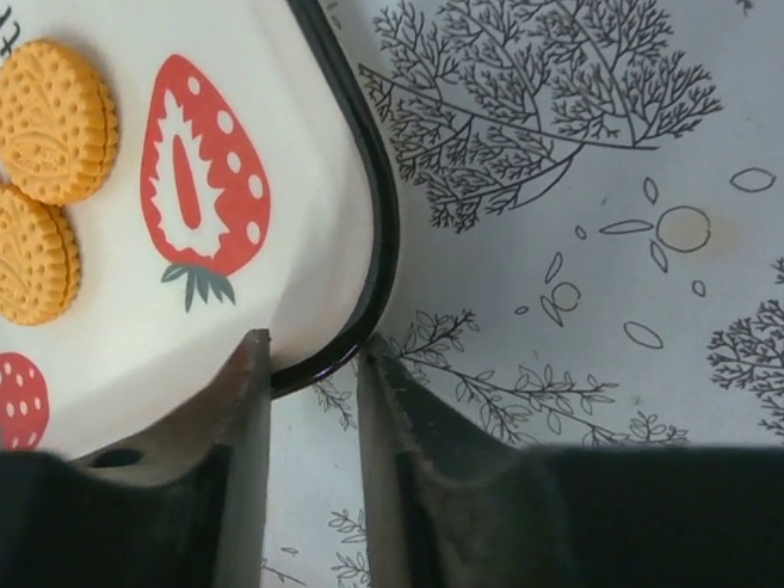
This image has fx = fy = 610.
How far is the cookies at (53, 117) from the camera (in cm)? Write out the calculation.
Real size ~ 4.8 cm
Opposite edges: (53, 41), (53, 205)
Size in pixels = 205 - 41 = 164 px
Distance from the camera = focal length * real size / size in pixels = 610 * 4.8 / 164 = 17.9 cm
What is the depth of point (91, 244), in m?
0.197
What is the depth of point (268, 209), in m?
0.159
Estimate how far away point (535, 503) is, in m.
0.037
